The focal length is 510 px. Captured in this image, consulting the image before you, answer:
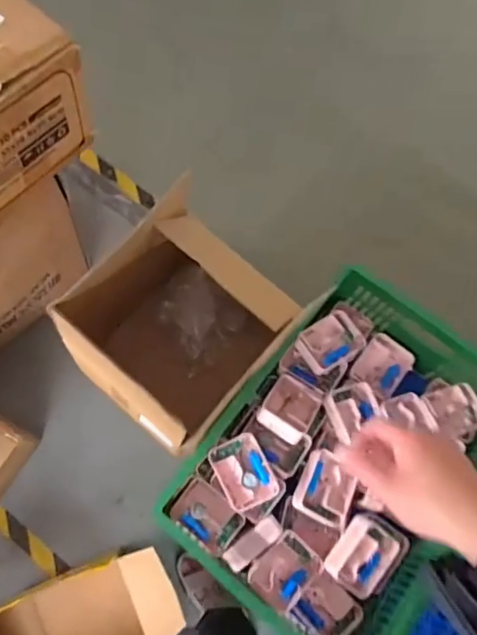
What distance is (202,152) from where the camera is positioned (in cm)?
222.4

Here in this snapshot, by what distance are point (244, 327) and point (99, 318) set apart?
1.058 ft

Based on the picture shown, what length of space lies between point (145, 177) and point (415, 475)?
2037 millimetres

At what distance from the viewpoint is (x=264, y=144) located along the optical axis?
2249mm

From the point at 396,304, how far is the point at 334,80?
1.405 m

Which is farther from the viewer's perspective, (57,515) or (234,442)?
(57,515)

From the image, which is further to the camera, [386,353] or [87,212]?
[87,212]

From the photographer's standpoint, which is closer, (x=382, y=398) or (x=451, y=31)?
(x=382, y=398)

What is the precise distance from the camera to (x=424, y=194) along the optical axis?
2179 mm

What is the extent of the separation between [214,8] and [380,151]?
87.0 cm

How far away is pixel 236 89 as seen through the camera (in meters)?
2.157

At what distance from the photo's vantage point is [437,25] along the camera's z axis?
2055mm

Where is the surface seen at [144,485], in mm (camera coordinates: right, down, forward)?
(-237, 420, 1220)

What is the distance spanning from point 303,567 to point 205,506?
0.217 meters

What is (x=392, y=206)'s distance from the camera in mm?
2240

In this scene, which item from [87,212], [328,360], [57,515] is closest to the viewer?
[328,360]

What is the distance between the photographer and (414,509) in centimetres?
41.3

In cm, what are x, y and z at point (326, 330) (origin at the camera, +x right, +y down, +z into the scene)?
(17.9, 3.3, 111.8)

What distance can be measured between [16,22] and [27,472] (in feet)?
3.244

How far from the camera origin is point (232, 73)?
2126 millimetres

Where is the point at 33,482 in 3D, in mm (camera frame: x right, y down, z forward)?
(-523, 421, 1211)

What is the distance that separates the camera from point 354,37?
6.830ft

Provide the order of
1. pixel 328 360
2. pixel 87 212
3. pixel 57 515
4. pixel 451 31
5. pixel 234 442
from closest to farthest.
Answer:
pixel 234 442
pixel 328 360
pixel 57 515
pixel 87 212
pixel 451 31
